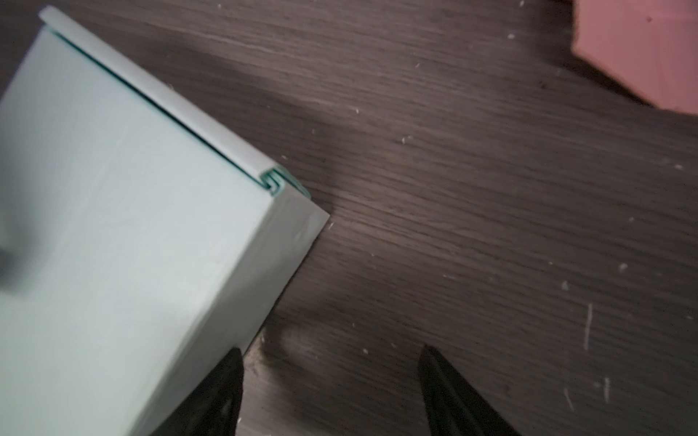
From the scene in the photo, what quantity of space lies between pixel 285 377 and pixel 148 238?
7.5 centimetres

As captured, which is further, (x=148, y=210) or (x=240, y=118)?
(x=240, y=118)

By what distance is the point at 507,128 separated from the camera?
3.97 inches

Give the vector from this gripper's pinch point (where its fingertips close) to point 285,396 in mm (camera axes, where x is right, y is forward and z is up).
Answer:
(-19, 11, -21)

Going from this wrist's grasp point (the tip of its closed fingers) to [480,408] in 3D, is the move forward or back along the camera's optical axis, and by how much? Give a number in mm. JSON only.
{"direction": "back", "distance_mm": 31}

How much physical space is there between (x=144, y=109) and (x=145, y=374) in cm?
7.3

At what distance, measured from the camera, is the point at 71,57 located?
3.11 inches

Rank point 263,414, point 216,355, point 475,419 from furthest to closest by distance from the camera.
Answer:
point 263,414 > point 216,355 > point 475,419

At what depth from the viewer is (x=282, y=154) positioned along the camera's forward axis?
0.112m

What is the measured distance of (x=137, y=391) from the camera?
0.069 meters

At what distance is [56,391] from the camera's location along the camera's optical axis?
7.3 cm

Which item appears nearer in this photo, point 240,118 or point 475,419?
point 475,419

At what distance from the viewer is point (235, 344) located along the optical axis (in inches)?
3.65

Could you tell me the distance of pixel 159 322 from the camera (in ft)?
0.228

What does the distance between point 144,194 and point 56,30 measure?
0.202ft

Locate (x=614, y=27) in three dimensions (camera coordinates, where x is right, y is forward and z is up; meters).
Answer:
(0.093, 0.081, 0.060)

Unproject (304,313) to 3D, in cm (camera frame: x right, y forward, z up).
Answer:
(-1.3, 10.7, -3.8)

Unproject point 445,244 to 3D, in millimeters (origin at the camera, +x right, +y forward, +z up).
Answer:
(47, 101, -10)

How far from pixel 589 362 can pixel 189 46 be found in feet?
0.708

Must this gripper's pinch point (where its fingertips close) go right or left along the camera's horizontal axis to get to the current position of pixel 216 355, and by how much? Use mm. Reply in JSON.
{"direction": "left", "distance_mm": 39}

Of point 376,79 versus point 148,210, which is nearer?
point 148,210

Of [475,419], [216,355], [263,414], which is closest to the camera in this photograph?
[475,419]

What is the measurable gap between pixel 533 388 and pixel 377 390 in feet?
0.195

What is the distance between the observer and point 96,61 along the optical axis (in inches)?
3.06

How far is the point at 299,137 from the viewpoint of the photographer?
0.367ft

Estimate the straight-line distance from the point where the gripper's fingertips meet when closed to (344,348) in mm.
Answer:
11

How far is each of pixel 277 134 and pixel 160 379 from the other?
0.307ft
